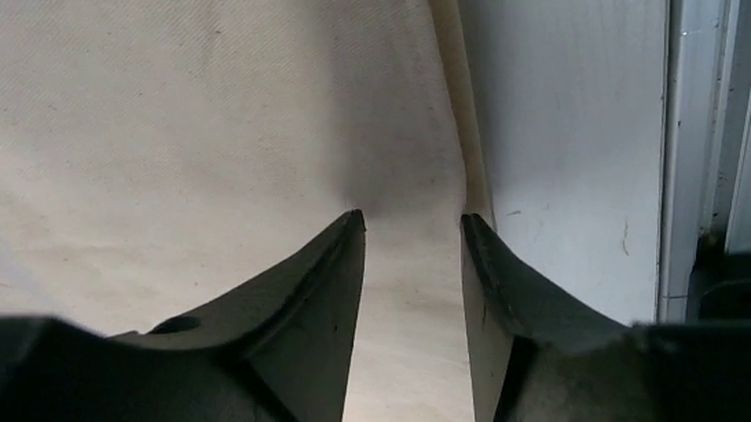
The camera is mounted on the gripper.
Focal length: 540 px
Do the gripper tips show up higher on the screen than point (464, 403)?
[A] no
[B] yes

B

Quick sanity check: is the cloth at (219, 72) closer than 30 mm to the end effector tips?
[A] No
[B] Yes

A

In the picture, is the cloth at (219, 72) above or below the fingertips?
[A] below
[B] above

B

